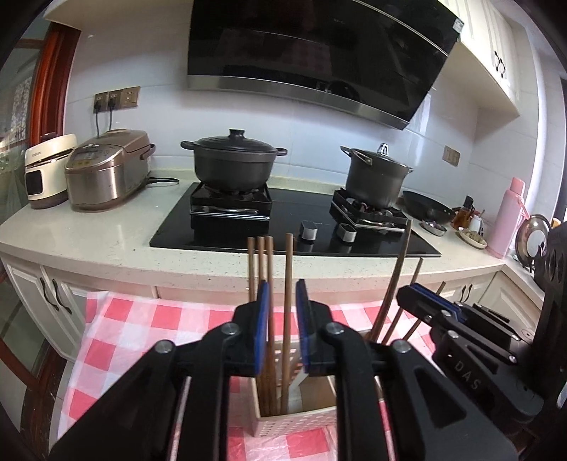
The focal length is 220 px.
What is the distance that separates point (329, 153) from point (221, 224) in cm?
60.8

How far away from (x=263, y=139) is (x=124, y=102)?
0.64 metres

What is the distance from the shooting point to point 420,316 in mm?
125

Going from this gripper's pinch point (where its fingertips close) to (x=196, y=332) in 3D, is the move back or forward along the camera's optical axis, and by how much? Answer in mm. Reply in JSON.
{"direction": "forward", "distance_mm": 214}

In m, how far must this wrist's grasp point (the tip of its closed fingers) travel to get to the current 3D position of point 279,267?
0.28

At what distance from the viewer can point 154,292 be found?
1.249 feet

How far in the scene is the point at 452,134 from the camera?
0.91m

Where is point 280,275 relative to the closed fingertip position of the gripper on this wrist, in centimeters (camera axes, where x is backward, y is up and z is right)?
(-25.7, -3.9, -0.5)

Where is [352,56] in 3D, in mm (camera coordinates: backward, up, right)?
(-529, 595, 235)

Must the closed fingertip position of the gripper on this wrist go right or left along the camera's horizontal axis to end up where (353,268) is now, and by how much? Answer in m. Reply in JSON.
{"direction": "right", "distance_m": 0.149}

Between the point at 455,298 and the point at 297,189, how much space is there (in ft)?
2.62

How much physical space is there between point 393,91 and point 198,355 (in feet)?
3.07

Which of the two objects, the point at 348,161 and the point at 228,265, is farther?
the point at 348,161

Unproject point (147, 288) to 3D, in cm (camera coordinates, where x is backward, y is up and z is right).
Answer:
(-36.9, -11.0, -27.2)

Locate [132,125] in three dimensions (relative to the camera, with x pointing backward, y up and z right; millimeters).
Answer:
(-673, 452, -630)

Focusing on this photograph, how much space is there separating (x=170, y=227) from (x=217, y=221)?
0.12 meters

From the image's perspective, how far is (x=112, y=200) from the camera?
1.596ft

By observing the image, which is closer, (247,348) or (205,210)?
(247,348)

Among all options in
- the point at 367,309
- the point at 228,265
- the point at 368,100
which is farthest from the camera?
the point at 368,100

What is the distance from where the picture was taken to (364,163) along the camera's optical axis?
60.3 centimetres

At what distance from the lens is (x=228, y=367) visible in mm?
65

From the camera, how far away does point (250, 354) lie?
2.80 inches

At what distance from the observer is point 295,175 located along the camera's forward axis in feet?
3.01

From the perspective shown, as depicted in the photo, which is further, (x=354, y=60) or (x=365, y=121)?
(x=365, y=121)

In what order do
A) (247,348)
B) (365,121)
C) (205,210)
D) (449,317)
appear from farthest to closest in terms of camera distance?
(365,121) → (205,210) → (449,317) → (247,348)

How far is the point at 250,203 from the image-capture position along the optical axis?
556 millimetres

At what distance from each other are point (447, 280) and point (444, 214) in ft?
1.45
